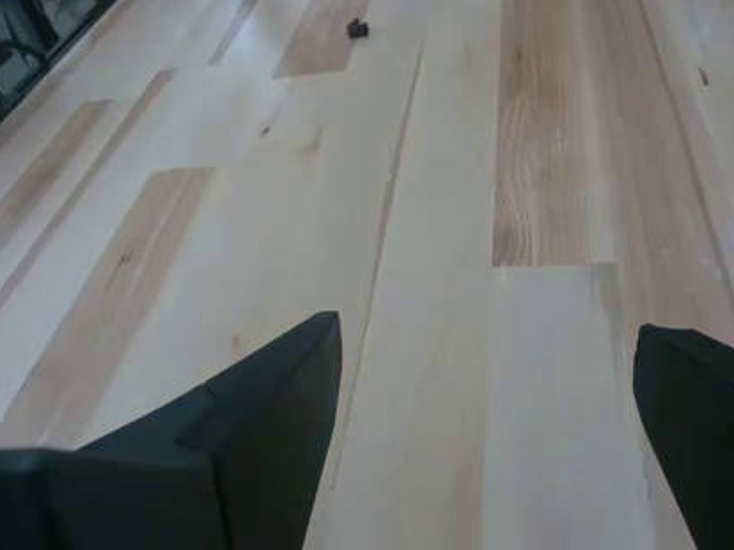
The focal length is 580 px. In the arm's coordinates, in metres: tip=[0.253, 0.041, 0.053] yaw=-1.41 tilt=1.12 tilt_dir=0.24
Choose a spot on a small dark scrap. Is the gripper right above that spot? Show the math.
Small dark scrap: pixel (355, 29)
Spot straight below the gripper: (510, 476)
Offset right in the picture ≈ -0.068 m
Offset up in the picture ≈ 0.272 m
Picture right, in the arm's axes = (cos(yaw), sin(yaw)) = (cos(-1.41), sin(-1.41)) = (0.160, -0.987)
Picture up, in the arm's axes = (-sin(yaw), cos(yaw)) = (0.987, 0.160)
Move = offset right × picture right + offset up × picture up = -0.068 × (0.160, -0.987) + 0.272 × (0.987, 0.160) = (0.258, 0.111) m
Goal = tip + move = (0.253, 0.041) + (0.258, 0.111) = (0.511, 0.152) m
Distance to move = √(0.258² + 0.111²) = 0.281 m
Lined up (within 0.02 m)? 0.281 ≥ 0.02, so no
